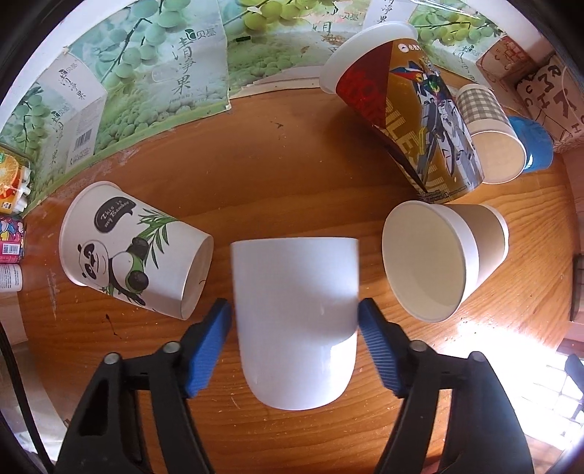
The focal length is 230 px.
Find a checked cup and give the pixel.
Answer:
(489, 131)

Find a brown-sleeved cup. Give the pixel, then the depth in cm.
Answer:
[441,255], 9.5 cm

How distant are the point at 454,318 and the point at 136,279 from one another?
0.769 ft

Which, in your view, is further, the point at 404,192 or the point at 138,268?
the point at 404,192

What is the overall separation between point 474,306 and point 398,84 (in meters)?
0.20

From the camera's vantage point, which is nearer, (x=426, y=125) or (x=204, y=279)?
(x=426, y=125)

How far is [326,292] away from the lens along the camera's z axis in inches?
3.70

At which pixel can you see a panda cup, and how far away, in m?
(131, 251), 0.090 m

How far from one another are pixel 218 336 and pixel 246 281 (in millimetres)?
31

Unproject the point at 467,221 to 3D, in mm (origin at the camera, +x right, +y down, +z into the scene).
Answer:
(94, -12, 93)

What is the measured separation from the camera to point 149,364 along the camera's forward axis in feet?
0.21

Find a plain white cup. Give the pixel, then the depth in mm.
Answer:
[295, 321], 92 mm

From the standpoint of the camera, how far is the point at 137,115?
0.15 metres

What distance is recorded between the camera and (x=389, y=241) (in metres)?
0.14

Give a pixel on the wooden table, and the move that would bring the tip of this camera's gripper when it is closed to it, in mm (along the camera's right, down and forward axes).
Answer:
[256,175], offset (-26, -84, 24)

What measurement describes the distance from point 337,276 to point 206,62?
0.23m

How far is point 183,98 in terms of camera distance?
6.14 inches

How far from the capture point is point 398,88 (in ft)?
0.31

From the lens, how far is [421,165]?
0.12 m

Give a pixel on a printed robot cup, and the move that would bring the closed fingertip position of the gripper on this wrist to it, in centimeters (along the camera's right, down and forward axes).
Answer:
(404, 124), offset (6.6, -10.5, -2.4)

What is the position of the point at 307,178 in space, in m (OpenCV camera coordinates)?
(0.011, -0.046, 0.156)

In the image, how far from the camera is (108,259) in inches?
3.38

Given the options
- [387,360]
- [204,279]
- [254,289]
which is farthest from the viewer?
[204,279]
